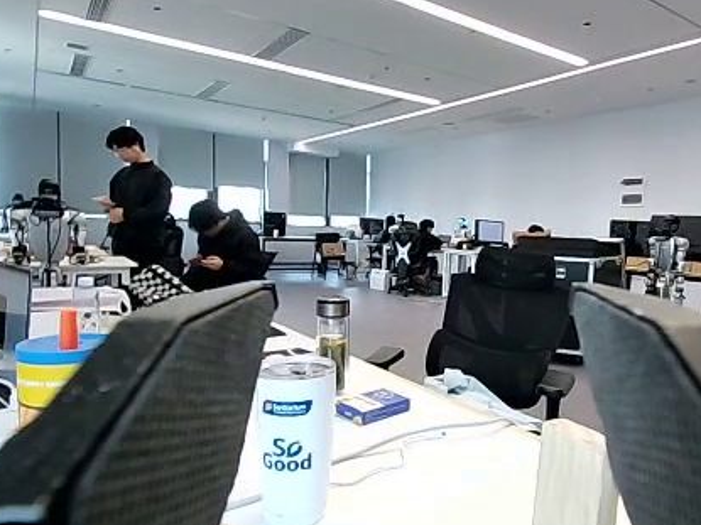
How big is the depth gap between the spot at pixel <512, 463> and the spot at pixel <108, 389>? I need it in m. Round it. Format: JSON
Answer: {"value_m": 0.62}
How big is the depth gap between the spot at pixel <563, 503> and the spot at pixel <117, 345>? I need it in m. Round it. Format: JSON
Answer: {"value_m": 0.16}
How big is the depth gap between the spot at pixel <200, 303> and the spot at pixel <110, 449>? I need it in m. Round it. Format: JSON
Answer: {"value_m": 0.02}
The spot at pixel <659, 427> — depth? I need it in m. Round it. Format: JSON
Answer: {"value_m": 0.06}
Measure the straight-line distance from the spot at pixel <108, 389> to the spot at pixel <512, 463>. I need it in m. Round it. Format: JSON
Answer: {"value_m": 0.72}
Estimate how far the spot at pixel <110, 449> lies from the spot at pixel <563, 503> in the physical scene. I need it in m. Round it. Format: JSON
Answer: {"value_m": 0.23}
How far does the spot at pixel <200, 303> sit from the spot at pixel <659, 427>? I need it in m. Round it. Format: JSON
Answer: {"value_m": 0.07}
